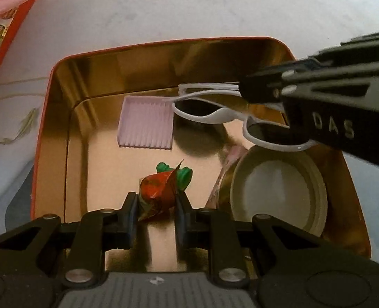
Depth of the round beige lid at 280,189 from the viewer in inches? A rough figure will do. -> In this image, the depth of the round beige lid at 280,189 is roughly 6 inches.
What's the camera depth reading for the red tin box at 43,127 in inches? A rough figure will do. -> In camera coordinates, the red tin box at 43,127 has a depth of 6 inches.
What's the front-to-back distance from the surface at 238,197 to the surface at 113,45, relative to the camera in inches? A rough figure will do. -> From the camera, the surface at 113,45 is more distant than the surface at 238,197 by 5 inches.
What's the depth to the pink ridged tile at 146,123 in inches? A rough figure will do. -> The camera sees the pink ridged tile at 146,123 at a depth of 8 inches.
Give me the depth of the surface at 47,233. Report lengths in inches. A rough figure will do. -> The surface at 47,233 has a depth from the camera of 3 inches.
